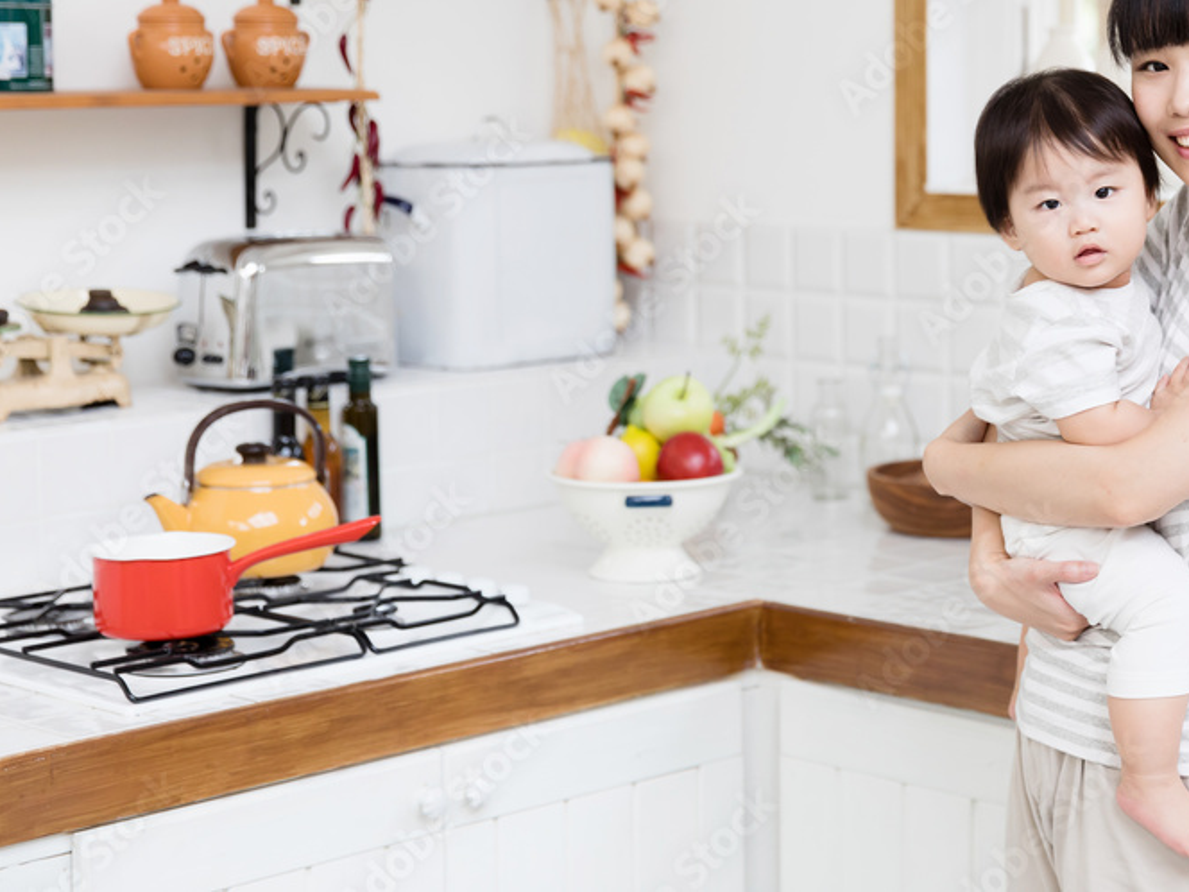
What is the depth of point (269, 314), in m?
2.707
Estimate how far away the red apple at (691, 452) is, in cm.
245.9
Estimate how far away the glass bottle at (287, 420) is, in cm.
264.8
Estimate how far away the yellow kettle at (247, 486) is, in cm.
223.2
